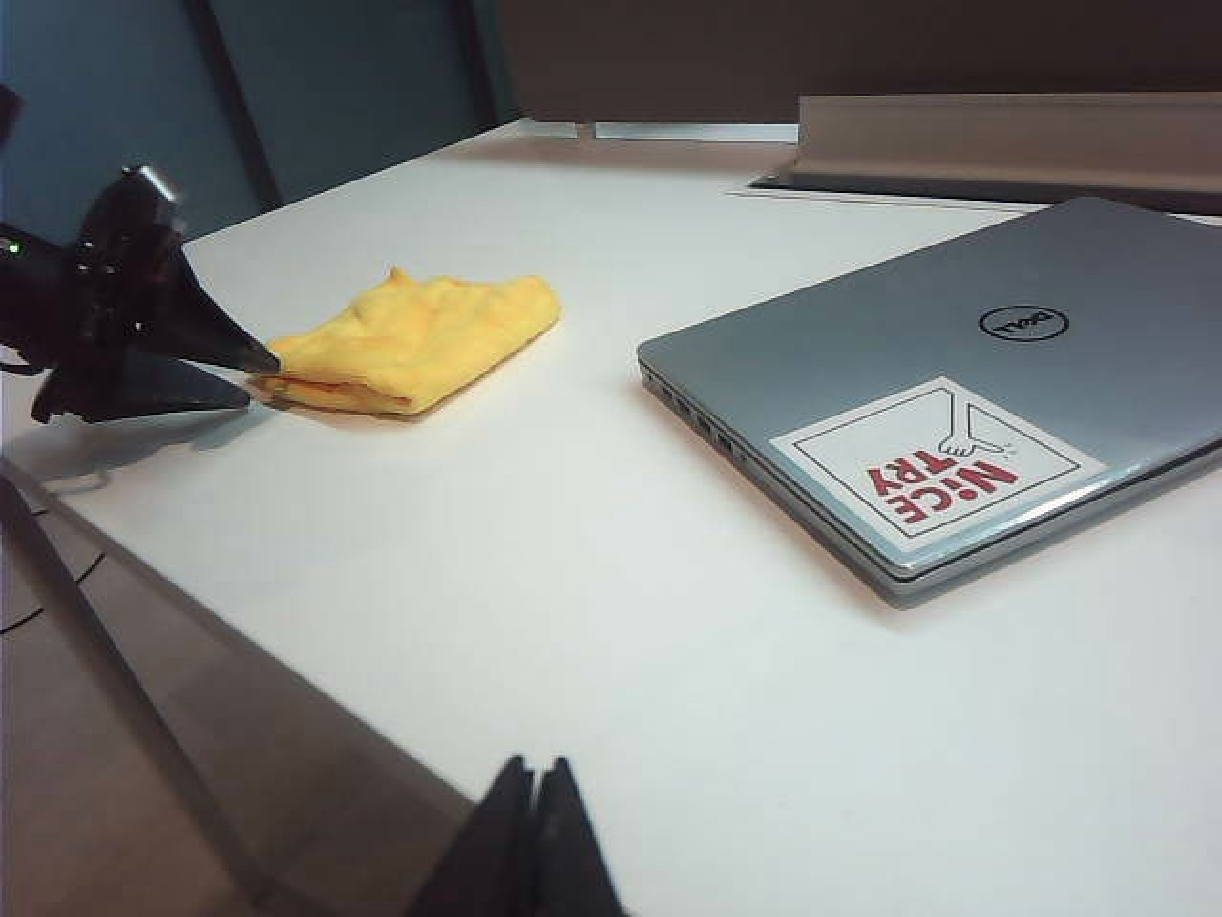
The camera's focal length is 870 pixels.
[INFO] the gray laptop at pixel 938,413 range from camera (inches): 14.7
